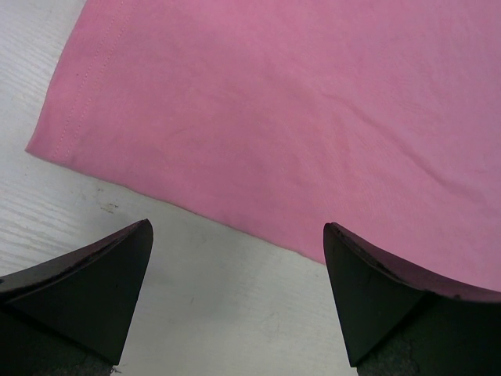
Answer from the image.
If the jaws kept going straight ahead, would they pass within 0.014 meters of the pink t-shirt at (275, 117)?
no
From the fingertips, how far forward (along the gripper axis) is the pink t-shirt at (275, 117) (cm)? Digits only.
10.0
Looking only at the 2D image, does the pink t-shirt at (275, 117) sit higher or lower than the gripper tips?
higher
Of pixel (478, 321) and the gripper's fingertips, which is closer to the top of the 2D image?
the gripper's fingertips
